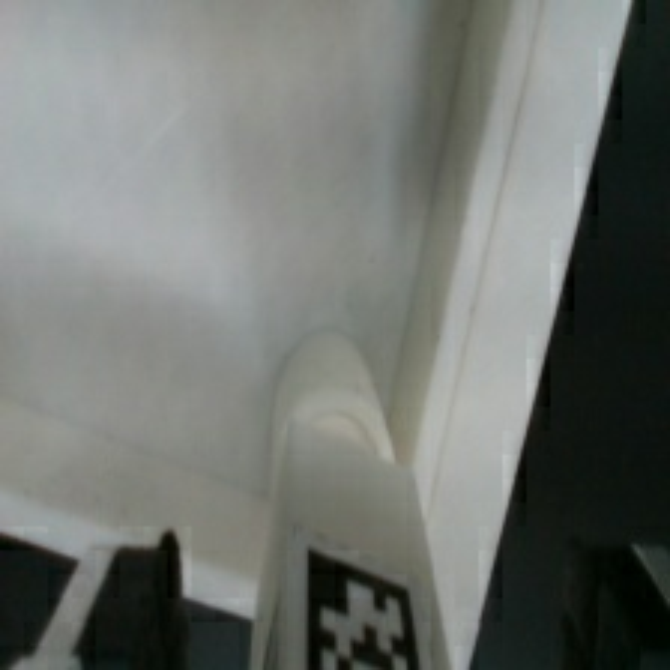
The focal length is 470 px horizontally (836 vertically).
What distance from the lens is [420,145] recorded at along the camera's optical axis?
0.442ft

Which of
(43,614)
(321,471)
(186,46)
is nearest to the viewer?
(321,471)

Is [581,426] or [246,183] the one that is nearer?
[246,183]

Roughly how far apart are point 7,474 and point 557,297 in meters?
0.14

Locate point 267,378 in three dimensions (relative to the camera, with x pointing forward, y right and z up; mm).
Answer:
(142, -22, -8)

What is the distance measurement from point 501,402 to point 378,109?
56 mm

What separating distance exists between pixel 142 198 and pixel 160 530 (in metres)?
0.05

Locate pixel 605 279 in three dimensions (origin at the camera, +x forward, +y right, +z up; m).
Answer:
(0.150, 0.084, 0.009)

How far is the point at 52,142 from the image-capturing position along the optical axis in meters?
0.12

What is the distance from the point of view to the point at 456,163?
124 millimetres

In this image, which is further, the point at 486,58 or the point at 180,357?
the point at 180,357

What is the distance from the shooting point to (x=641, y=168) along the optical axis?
14.5 cm

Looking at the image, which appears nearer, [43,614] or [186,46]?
[186,46]

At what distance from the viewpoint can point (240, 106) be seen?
129 mm

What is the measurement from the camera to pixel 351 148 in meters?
0.13

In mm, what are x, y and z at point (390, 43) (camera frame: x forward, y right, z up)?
(130, 14, 44)

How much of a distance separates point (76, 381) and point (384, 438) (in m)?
0.09

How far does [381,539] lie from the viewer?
0.10 metres

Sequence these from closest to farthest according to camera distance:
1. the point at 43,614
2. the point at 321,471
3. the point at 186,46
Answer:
1. the point at 321,471
2. the point at 186,46
3. the point at 43,614

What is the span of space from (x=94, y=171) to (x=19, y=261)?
25 mm

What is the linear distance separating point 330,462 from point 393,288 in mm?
48

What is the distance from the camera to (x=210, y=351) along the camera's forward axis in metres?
0.14

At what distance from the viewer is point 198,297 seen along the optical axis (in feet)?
0.45
